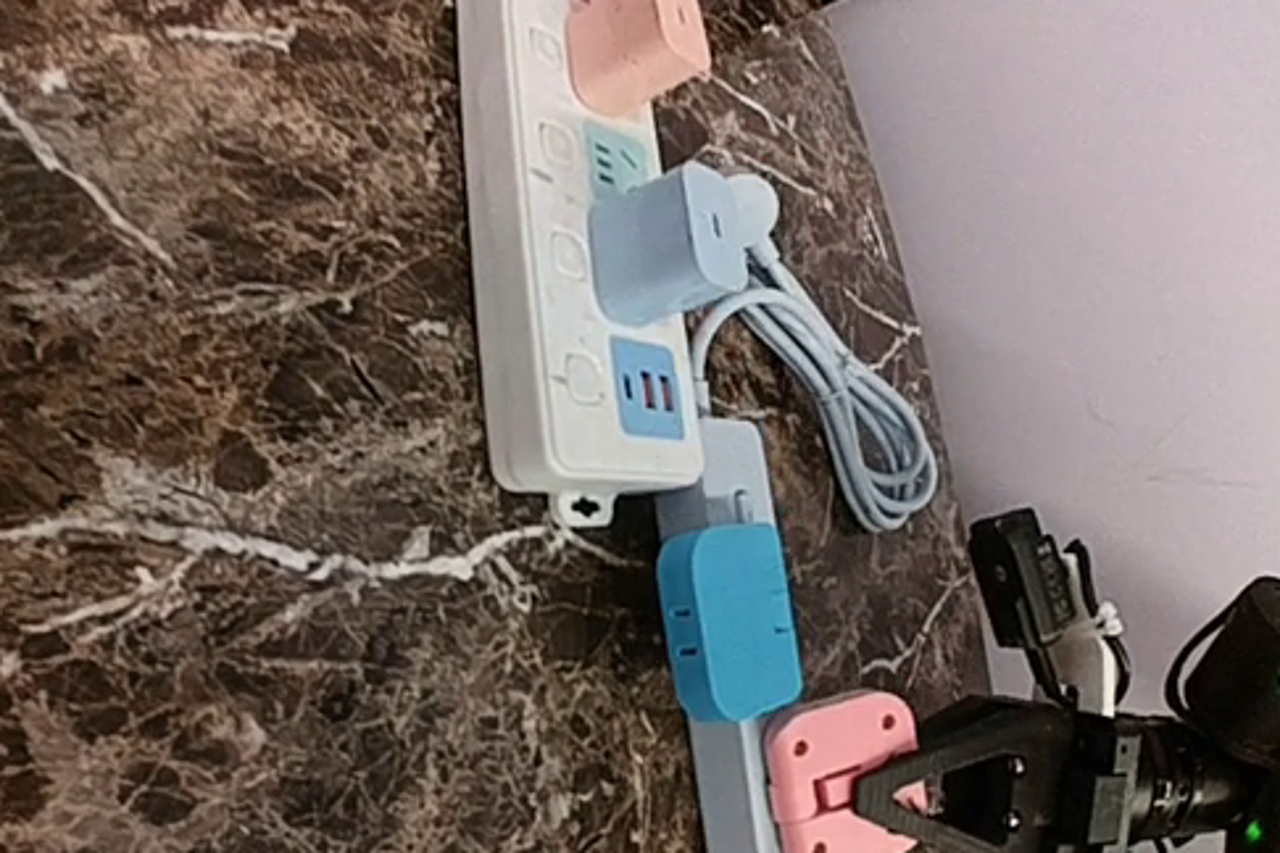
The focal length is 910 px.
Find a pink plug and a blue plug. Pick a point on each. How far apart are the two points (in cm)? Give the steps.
Pink plug: at (641, 40), depth ≈ 27.5 cm
Blue plug: at (665, 238), depth ≈ 27.2 cm
Offset across the image ≈ 7.7 cm
Depth offset = 27.5 - 27.2 = 0.3 cm
Straight-line distance = √(offset across the image² + depth offset²) = √(7.7² + 0.3²) = 7.7 cm
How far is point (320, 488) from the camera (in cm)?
23.2
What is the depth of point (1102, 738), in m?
0.305
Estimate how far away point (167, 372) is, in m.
0.200
